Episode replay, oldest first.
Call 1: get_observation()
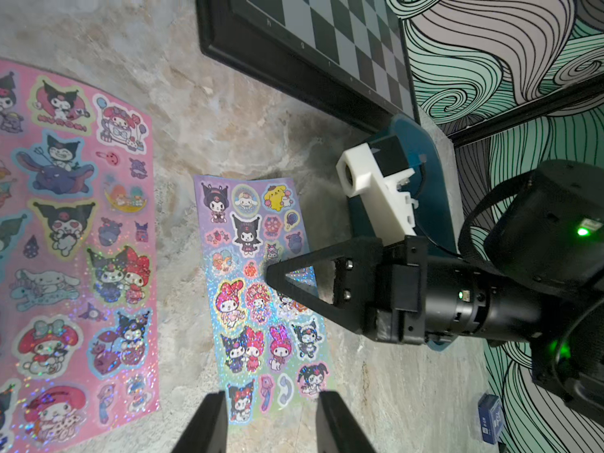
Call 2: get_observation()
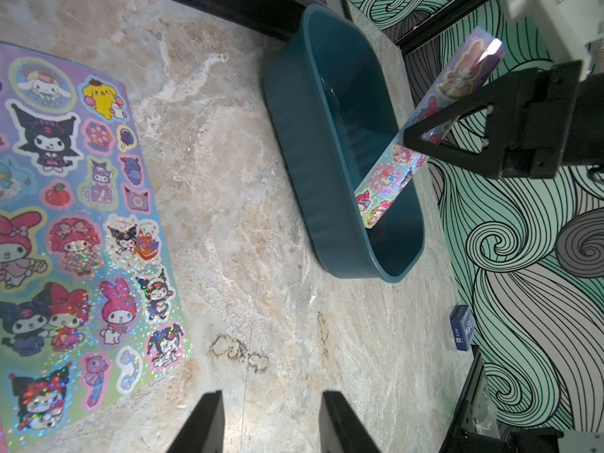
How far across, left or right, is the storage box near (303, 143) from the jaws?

Right 0.029 m

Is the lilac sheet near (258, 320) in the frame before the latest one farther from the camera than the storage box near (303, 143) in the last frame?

No

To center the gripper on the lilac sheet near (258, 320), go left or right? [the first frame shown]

Left

